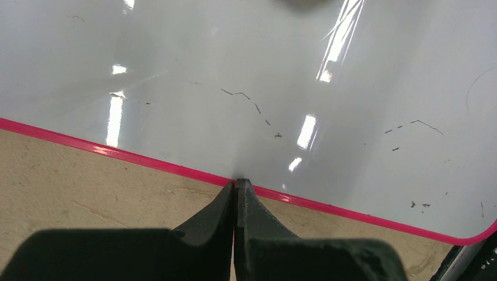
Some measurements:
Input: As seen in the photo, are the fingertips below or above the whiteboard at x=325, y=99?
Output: Below.
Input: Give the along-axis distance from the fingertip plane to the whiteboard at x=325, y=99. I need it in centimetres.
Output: About 3.1 centimetres.
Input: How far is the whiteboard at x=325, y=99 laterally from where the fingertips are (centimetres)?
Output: 4.9 centimetres right.
